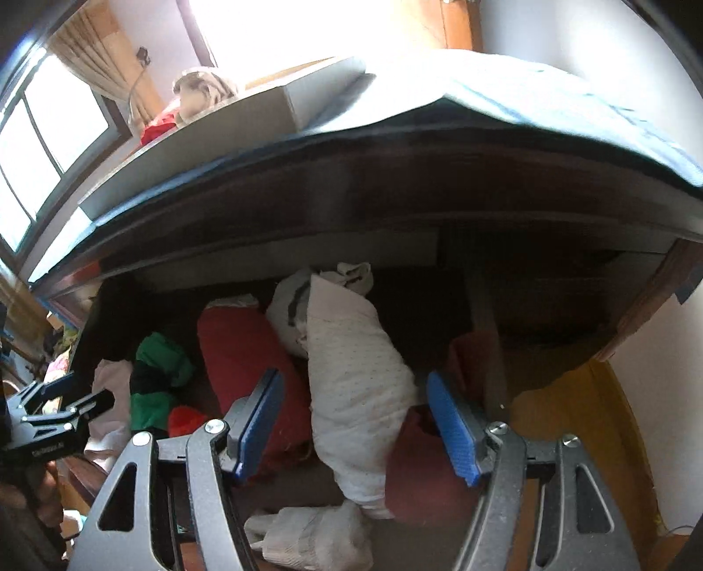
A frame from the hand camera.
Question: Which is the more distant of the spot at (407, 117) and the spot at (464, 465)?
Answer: the spot at (407, 117)

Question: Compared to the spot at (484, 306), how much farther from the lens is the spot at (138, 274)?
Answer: ~14.4 centimeters

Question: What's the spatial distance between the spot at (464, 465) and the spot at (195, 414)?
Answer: ~19.5 centimeters

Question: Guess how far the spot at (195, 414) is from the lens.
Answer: ~17.4 centimeters

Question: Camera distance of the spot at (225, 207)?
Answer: ~12.7 centimeters

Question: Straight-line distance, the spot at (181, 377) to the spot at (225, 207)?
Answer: ~18.3 centimeters

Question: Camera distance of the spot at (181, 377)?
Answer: ~21.8 centimeters

